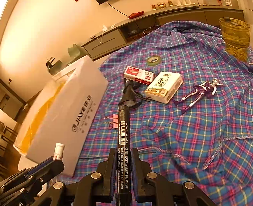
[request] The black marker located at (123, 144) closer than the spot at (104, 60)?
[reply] Yes
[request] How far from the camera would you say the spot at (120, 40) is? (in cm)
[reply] 148.0 centimeters
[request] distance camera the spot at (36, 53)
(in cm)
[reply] 212.6 centimeters
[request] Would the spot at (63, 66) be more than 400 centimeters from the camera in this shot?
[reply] No
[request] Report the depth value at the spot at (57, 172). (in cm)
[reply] 12.1 centimeters
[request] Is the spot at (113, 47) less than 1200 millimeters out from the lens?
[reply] No
